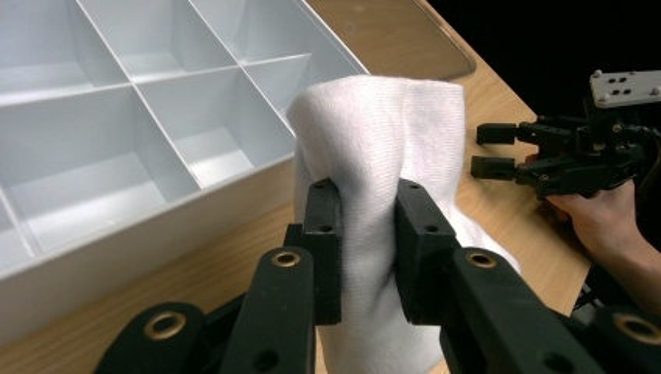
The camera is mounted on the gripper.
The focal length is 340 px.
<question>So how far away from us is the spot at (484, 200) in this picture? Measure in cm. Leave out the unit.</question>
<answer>44.8</answer>
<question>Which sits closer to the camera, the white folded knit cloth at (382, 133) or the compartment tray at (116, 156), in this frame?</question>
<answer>white folded knit cloth</answer>
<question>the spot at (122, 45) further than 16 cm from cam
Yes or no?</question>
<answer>yes</answer>
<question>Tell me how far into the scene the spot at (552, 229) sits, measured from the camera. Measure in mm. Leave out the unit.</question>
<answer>468</answer>
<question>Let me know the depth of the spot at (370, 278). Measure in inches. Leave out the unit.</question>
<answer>3.7</answer>
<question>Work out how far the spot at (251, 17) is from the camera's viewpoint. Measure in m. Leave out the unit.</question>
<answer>0.360</answer>
